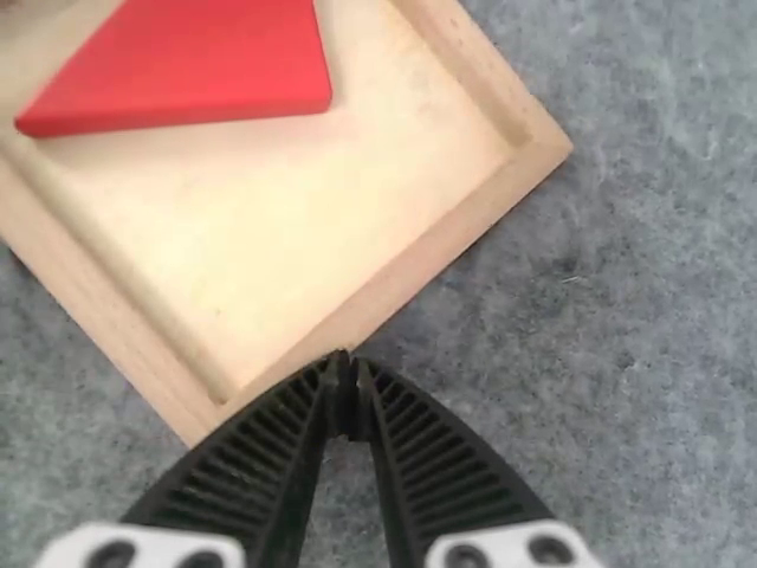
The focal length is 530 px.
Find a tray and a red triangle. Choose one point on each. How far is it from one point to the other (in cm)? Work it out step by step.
Tray: at (450, 247), depth: about 14.1 cm
Red triangle: at (191, 58), depth: about 12.8 cm
Offset in the image plane: about 7.7 cm
Depth offset = 14.1 - 12.8 = 1.3 cm
Total distance = sqrt(offset in the image plane^2 + depth offset^2) = sqrt(7.7^2 + 1.3^2) = 7.8 cm
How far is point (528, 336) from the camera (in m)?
0.150
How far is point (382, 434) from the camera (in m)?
0.099
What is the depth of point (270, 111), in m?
0.134
